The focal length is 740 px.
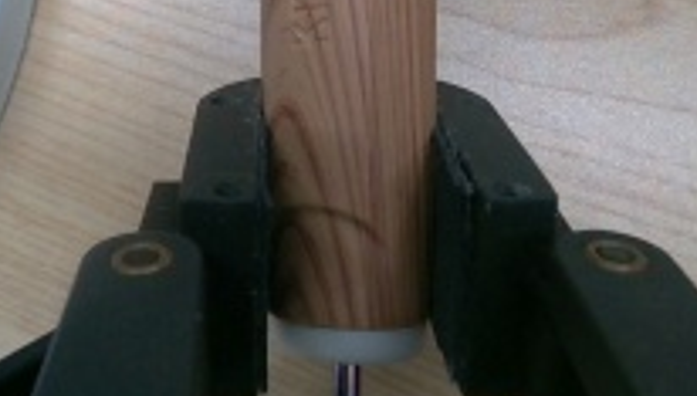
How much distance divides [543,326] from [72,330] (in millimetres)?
47

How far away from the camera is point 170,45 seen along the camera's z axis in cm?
13.1

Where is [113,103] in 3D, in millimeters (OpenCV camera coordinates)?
(-44, -17, 132)

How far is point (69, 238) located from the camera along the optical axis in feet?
0.43

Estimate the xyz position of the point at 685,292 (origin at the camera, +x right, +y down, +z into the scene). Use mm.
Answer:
(30, 8, 70)

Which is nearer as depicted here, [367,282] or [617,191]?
[367,282]

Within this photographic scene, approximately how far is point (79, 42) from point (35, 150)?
0.02 metres

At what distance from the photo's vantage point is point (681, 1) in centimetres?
13.0

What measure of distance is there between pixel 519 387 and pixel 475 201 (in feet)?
0.07

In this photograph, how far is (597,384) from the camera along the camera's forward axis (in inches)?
2.59

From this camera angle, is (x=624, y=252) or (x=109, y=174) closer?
(x=624, y=252)

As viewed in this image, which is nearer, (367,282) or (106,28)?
(367,282)

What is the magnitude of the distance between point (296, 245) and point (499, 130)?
1.12 inches

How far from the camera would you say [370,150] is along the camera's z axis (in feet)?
0.29

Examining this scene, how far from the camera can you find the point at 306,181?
3.52 inches

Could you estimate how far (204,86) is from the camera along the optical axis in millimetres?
132

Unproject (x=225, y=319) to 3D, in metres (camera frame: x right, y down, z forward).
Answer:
(-0.013, 0.013, 0.080)

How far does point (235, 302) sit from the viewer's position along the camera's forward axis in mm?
79

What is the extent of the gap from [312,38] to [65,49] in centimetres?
6.6

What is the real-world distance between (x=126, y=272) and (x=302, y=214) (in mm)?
26

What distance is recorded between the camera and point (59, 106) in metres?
0.13
